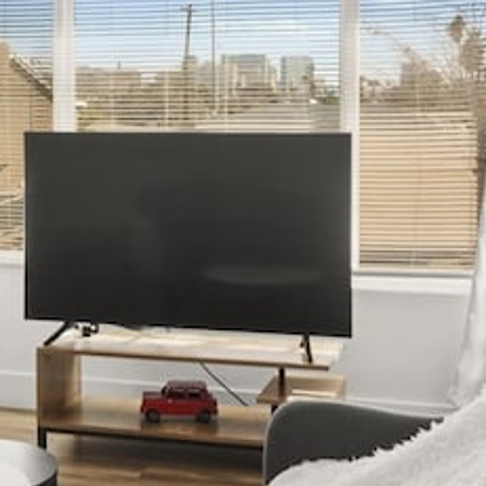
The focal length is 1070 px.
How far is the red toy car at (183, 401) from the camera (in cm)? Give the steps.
Edge pixels: (140, 401), (217, 402)
True size ≈ 29.1 cm
Size in pixels = √((217 - 140)² + (402 - 401)²) = 77 px
Distance = focal length · true size / size in pixels = 1070 · 29.1 / 77 = 404.4 cm
